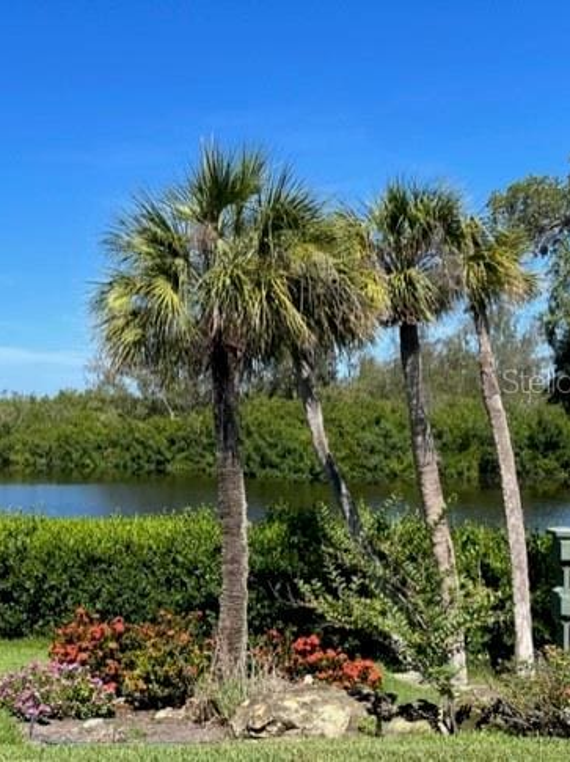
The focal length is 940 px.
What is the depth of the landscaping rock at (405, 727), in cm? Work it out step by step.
Edge pixels: (383, 726), (431, 726)
Real size ≈ 30.4 cm
Size in the image = 431 − 383 = 48 px
Distance from the camera = focal length × real size ÷ size in the image = 940 × 30.4 ÷ 48 = 595.3 cm
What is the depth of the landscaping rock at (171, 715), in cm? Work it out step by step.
Edge pixels: (153, 715), (185, 712)
Real size ≈ 23.3 cm
Size in the image = √((185 − 153)² + (715 − 712)²) = 32 px
Distance from the camera = focal length × real size ÷ size in the image = 940 × 23.3 ÷ 32 = 684.4 cm
